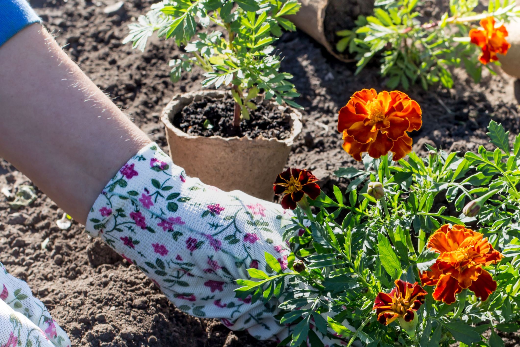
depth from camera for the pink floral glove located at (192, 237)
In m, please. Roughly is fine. 0.62 meters
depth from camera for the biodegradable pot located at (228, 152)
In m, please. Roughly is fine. 0.74 meters
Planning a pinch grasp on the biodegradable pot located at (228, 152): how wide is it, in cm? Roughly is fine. 12 centimeters
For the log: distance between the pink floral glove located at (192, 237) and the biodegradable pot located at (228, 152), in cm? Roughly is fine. 14 centimeters
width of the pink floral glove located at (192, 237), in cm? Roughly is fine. 11 centimeters
